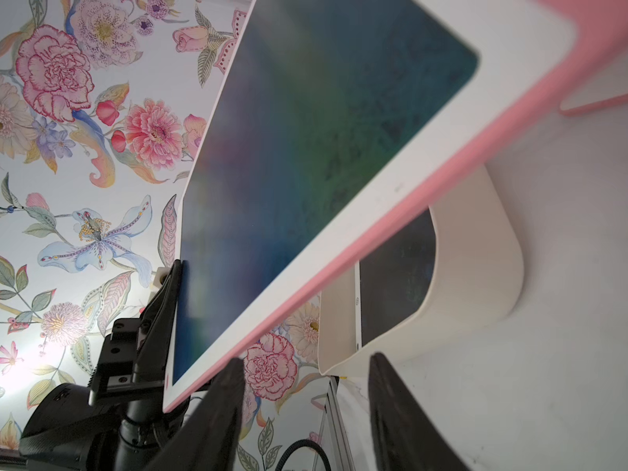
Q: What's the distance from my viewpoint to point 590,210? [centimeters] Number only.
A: 16
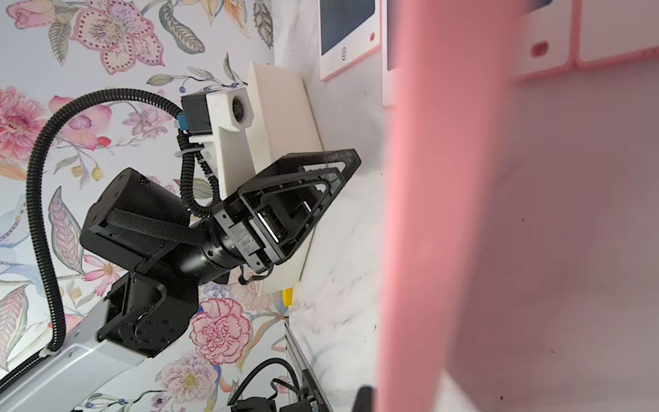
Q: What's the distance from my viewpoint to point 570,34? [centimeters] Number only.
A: 15
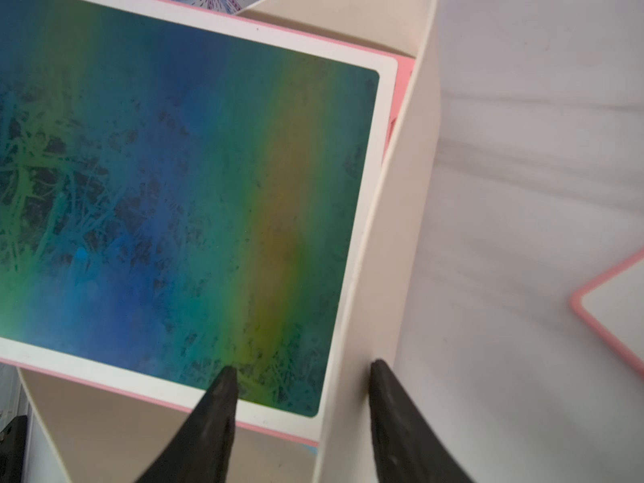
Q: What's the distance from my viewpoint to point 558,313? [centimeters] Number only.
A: 12
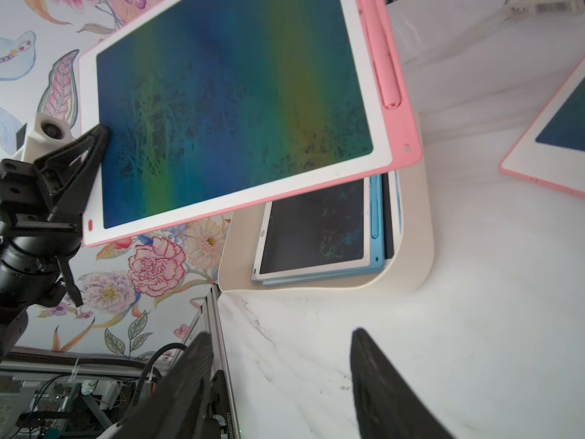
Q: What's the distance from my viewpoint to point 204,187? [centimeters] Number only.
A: 17
